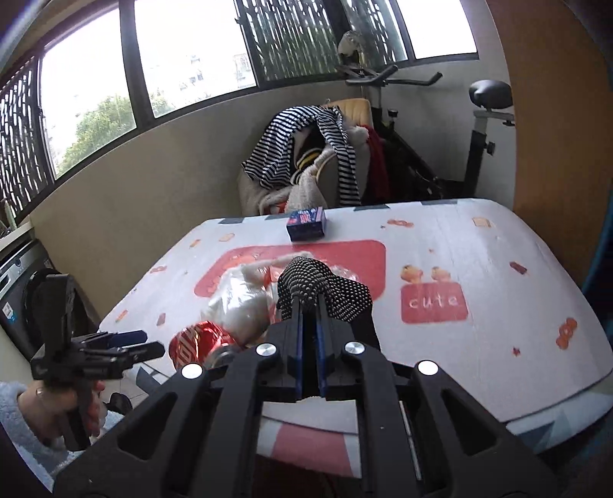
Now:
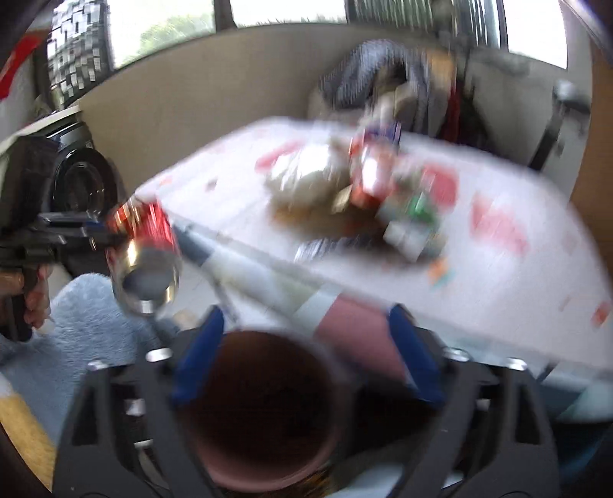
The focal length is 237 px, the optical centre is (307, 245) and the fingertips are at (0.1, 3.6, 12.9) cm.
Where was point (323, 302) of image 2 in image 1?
[271, 432]
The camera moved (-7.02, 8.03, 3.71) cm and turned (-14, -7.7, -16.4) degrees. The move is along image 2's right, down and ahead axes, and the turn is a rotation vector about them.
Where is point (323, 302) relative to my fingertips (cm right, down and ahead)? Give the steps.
Same point in image 1: (271, 432)
Lens distortion: too large to triangulate
Depth ≈ 19.4 cm
Right of the camera ≈ 1.4 cm
Down from the camera ≈ 4.8 cm
Offset = (right, down, depth) - fingertips = (1.4, 4.8, 19.4) - (0.1, 3.6, 12.9) = (1.3, 1.2, 6.5) cm
Between the fingers? no
